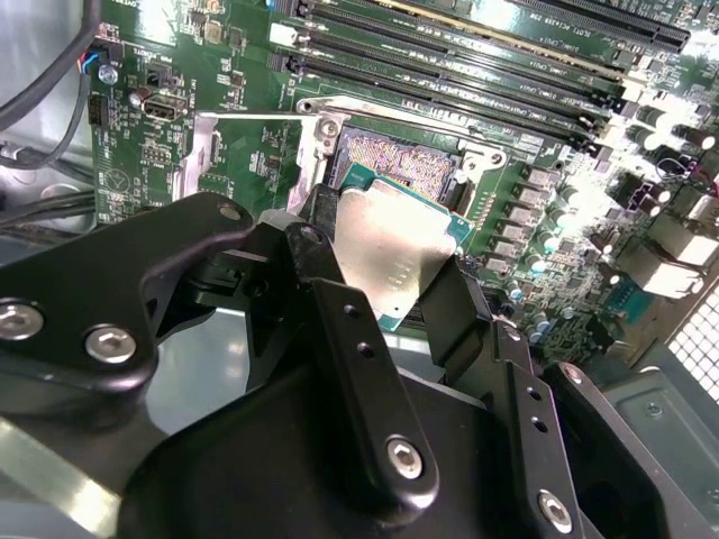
The Euclidean distance from the cpu near (393, 253) to the surface at (691, 168) measures 161 millimeters.
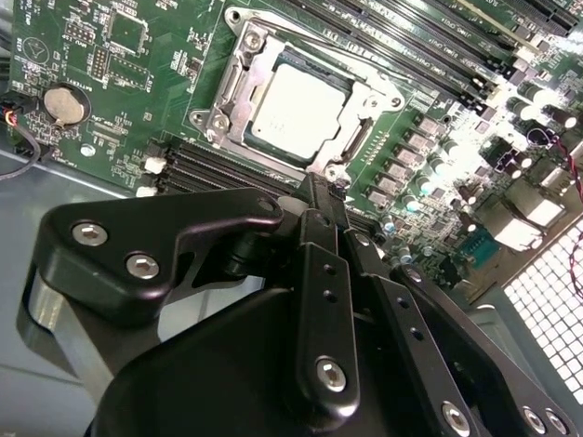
The Euclidean distance from the socket near (229, 83) to the surface at (177, 207) measures 118 millimeters.
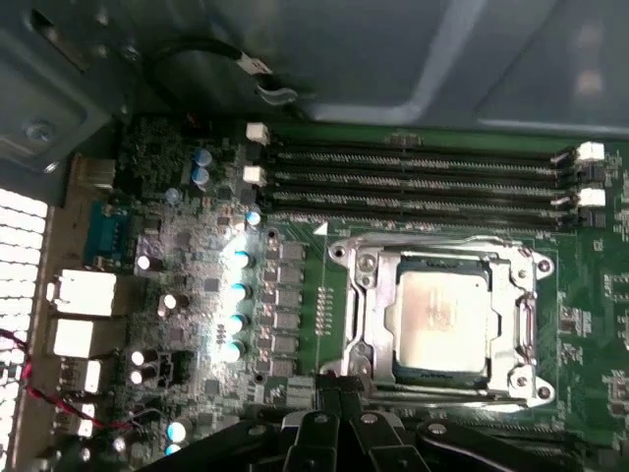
The Euclidean distance from the surface at (592, 244) to the cpu cover near (371, 306) measures 107 millimeters.
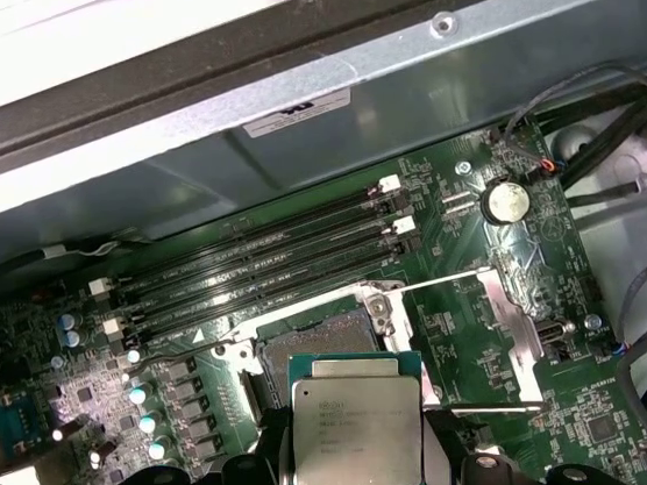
The Euclidean distance from the surface at (125, 41) to the cpu cover near (505, 312) measures 255 millimeters.
